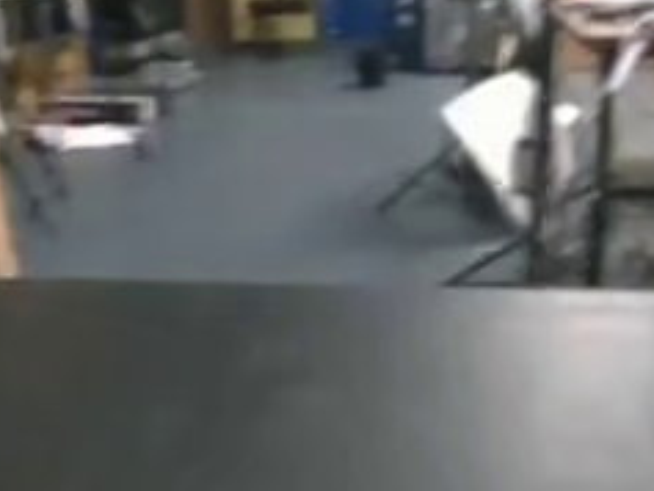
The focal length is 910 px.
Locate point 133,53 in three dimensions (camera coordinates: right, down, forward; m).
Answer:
(-1.252, -1.225, 6.080)

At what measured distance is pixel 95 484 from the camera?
15.67 inches

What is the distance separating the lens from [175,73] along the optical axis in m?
5.956

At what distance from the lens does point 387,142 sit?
4.491 meters

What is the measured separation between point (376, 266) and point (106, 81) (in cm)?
329.9

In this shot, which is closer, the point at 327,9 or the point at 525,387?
the point at 525,387

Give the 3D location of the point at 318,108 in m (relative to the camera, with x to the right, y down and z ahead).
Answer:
(-0.046, -0.760, 5.292)

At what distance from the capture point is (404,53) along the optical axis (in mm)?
6664

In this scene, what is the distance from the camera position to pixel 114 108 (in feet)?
16.437

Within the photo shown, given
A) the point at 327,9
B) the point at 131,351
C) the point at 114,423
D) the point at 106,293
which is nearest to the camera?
the point at 114,423

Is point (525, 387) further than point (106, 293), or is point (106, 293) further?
point (106, 293)

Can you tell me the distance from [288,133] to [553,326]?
4.259 meters

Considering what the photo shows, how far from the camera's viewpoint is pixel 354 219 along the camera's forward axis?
338.0cm

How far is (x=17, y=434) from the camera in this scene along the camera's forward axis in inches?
17.37

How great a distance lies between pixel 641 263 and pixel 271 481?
2475 mm

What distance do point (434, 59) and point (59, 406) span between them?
6114 millimetres

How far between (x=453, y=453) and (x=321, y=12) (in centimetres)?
724.6

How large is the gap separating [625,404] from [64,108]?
483.0 cm

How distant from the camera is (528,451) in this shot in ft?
1.324

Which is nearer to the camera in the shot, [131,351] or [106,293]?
[131,351]

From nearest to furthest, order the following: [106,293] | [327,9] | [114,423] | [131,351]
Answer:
[114,423], [131,351], [106,293], [327,9]

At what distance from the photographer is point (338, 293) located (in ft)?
1.921

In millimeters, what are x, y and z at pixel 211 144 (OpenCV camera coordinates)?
(-574, -487, 4602)
